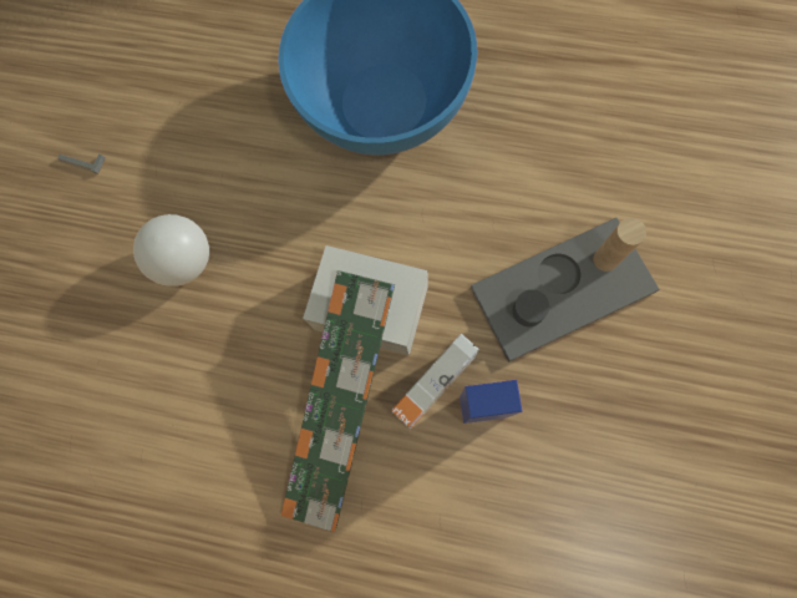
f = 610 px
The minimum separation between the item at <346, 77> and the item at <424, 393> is 15 centimetres.
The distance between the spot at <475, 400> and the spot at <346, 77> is 31 centimetres.
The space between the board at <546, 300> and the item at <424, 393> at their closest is 2 centimetres.
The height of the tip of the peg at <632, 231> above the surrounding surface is 7 centimetres.
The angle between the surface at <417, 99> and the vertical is 90°.
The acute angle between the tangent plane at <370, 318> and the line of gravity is 72°.
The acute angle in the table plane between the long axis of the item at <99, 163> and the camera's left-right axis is 19°.
